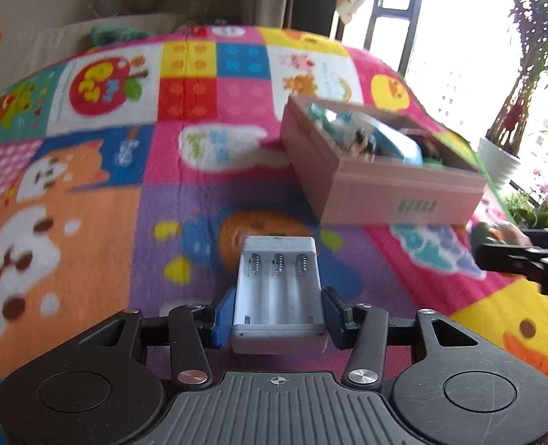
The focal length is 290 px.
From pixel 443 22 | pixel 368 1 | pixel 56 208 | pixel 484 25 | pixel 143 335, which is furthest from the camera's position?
pixel 368 1

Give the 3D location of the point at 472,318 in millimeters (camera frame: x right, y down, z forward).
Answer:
(160, 78, 184)

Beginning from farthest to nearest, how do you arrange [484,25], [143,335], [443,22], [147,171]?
1. [443,22]
2. [484,25]
3. [147,171]
4. [143,335]

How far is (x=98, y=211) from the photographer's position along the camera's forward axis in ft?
0.73

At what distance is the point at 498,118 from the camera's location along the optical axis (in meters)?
1.21

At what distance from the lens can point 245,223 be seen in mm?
240

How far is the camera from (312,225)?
9.88 inches

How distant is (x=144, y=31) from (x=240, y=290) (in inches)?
43.69

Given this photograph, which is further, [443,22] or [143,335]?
[443,22]

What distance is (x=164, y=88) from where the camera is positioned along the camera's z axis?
0.42 m

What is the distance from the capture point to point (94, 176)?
26.5 centimetres

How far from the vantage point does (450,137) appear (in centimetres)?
54.6

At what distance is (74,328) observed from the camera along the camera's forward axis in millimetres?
137

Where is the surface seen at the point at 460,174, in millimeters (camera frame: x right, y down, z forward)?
(185, -48, 241)

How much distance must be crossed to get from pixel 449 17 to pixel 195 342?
289.1 centimetres

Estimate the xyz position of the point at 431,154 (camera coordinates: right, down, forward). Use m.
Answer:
(0.187, -0.081, 0.302)

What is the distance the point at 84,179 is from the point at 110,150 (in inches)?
2.82

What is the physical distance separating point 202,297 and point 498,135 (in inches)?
69.43

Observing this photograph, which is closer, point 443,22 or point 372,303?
point 372,303

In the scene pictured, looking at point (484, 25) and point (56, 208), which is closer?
point (56, 208)

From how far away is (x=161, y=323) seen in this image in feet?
0.30

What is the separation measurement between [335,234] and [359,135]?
10.1 cm

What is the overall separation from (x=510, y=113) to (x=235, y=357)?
177.3 centimetres
